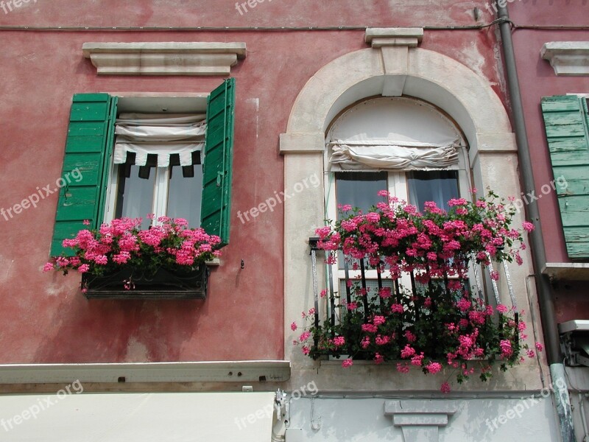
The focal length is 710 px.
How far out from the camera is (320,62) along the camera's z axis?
762 centimetres

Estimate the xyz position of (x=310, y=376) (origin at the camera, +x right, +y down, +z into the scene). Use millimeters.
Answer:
(135, 1328, 6023)

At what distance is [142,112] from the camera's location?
7734 mm

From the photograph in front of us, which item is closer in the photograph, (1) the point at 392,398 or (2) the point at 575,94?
(1) the point at 392,398

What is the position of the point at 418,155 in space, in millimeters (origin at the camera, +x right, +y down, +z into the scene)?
(1310, -696, 7457)

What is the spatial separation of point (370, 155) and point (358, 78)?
83cm

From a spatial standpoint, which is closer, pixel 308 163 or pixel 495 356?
pixel 495 356

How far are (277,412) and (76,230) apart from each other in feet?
8.53

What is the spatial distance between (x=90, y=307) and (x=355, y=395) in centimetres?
248

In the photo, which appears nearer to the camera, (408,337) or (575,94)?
(408,337)

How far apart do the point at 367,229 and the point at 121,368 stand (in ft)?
7.91

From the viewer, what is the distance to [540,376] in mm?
6035

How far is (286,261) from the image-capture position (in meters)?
6.54

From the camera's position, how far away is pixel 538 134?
7086mm

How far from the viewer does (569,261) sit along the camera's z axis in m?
6.47

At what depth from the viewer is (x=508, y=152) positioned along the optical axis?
7070mm

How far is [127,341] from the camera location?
20.4ft

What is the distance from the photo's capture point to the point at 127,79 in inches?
298

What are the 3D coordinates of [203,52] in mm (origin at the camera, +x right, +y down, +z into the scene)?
(-974, -1803, 7566)

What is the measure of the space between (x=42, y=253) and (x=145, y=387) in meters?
1.67

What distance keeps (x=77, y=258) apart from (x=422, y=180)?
3.61 m
